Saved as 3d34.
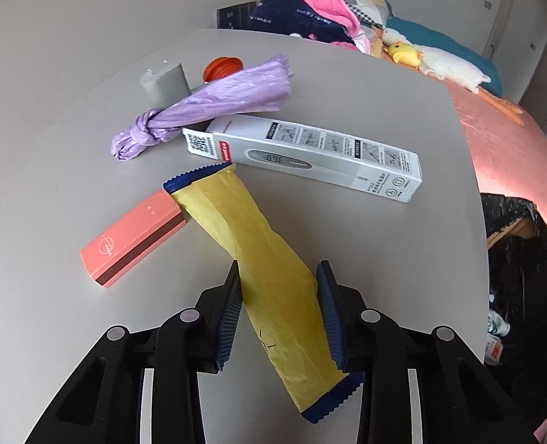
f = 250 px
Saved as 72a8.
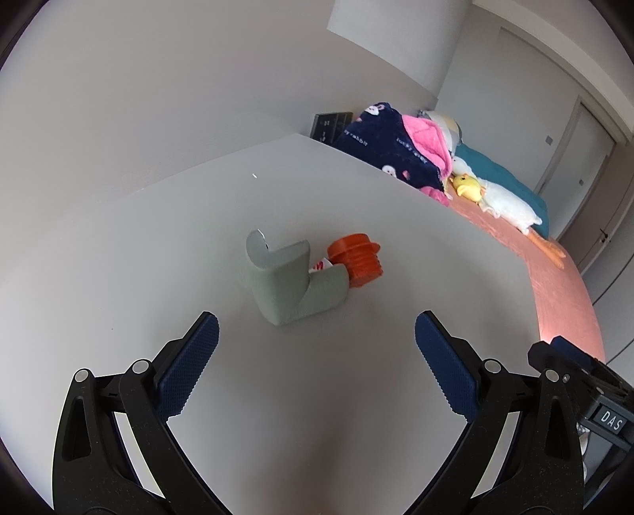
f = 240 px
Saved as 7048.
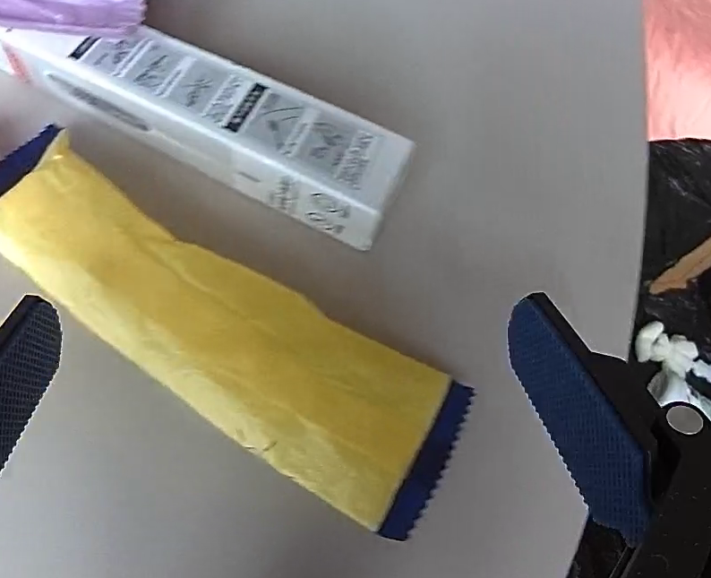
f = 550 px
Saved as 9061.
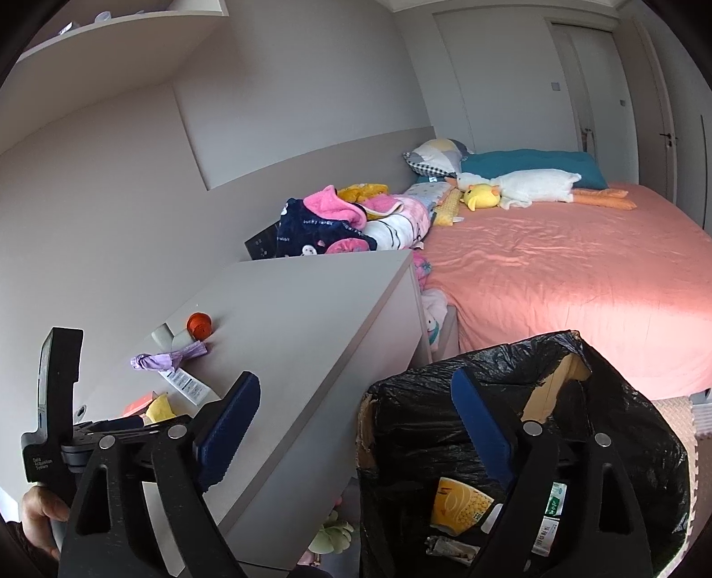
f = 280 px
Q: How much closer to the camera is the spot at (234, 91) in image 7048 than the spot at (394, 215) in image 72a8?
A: 150 millimetres
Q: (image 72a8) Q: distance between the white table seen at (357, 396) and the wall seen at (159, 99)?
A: 307 millimetres
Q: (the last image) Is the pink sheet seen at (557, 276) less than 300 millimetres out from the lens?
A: no
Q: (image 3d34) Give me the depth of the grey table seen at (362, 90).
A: 249 millimetres
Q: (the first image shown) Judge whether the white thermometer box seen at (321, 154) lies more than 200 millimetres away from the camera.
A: no
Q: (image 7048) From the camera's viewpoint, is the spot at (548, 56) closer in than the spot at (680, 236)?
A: yes
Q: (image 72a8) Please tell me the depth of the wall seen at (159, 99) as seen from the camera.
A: 170 millimetres
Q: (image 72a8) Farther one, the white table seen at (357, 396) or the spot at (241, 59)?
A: the spot at (241, 59)
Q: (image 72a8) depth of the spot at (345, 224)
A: 254 millimetres
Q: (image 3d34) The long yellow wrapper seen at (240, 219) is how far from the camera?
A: 114 millimetres
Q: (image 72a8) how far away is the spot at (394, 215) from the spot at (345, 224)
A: 81 millimetres
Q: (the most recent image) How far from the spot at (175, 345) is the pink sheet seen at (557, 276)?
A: 984 millimetres
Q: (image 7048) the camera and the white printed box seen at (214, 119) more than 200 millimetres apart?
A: no
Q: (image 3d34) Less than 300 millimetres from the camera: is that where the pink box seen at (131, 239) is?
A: yes
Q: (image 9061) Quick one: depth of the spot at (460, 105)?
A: 2167 millimetres
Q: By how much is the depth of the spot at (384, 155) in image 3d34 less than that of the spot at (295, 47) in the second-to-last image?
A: 43 millimetres
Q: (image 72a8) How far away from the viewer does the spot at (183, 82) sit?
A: 180 millimetres
